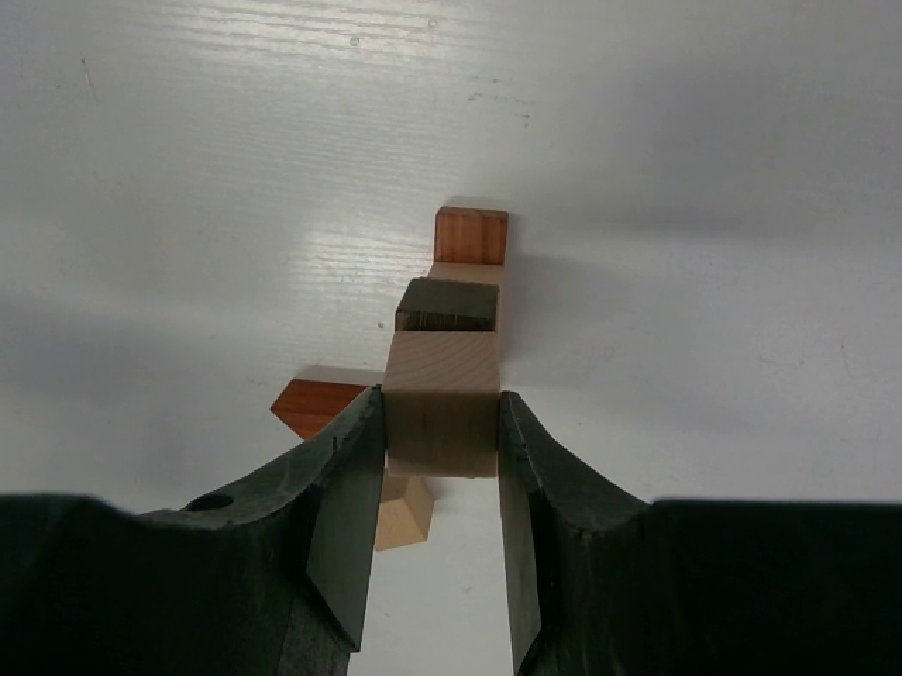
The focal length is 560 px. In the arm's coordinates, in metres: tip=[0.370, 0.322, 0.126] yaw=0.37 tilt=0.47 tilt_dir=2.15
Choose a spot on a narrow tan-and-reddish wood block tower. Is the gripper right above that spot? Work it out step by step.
Narrow tan-and-reddish wood block tower: pixel (447, 304)
Going straight down, the gripper lands at: (442, 403)
Gap right in the image ≈ -0.003 m
Gap up in the image ≈ 0.017 m
Image right, in the arm's axes = (cos(yaw), sin(yaw)) = (cos(0.37), sin(0.37)) = (0.932, 0.362)
Image up, in the arm's axes = (-sin(yaw), cos(yaw)) = (-0.362, 0.932)
Move = gap right × image right + gap up × image up = -0.003 × (0.932, 0.362) + 0.017 × (-0.362, 0.932) = (-0.009, 0.015) m
Goal = tip + move = (0.370, 0.322) + (-0.009, 0.015) = (0.361, 0.337) m
Length of the move = √((-0.009)² + 0.015²) = 0.017 m
Lined up (within 0.02 m)? 0.017 < 0.02, so yes
